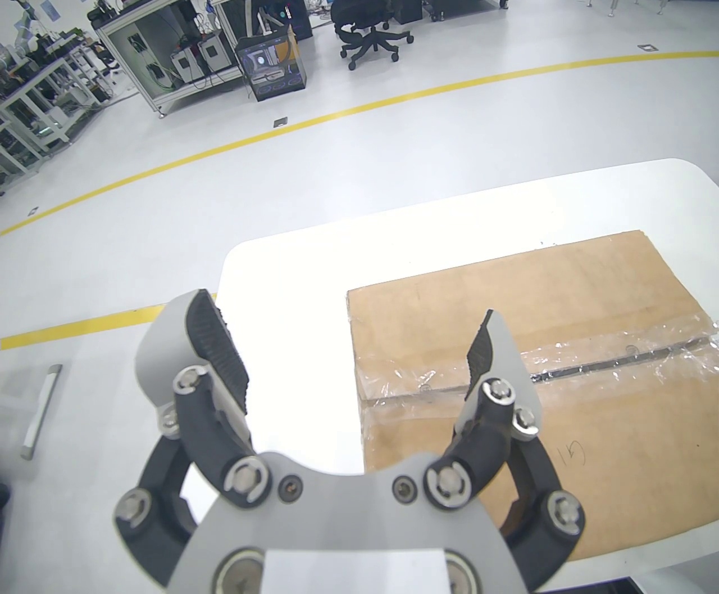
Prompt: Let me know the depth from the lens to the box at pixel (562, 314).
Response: 231 mm

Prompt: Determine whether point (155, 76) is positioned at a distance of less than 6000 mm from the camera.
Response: Yes

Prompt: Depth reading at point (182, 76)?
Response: 2436 mm

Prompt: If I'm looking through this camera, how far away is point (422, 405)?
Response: 221 mm

